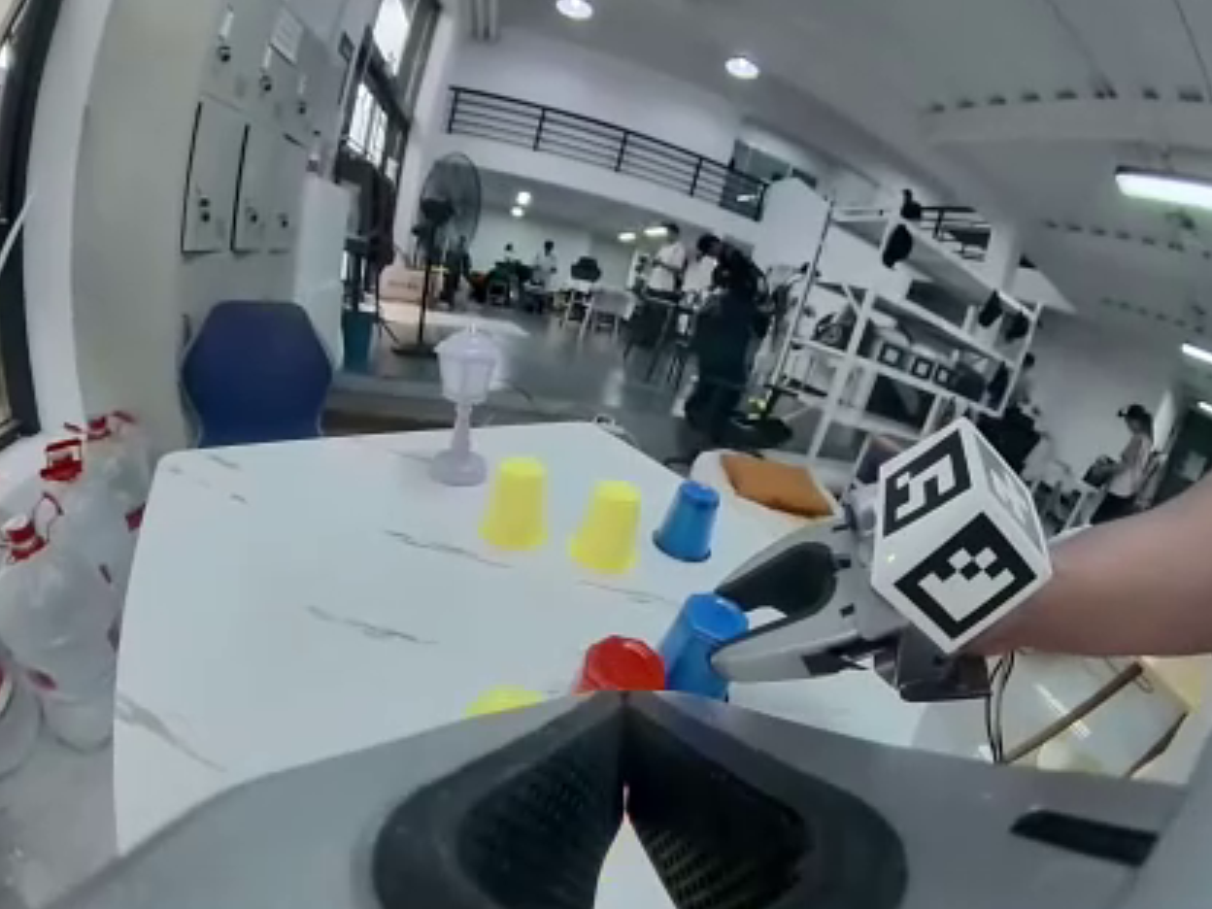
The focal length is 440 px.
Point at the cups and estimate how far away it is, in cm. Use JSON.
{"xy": [619, 665], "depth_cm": 23.4}
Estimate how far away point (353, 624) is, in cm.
30.0
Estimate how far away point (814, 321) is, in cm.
276.4
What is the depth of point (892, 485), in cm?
22.0
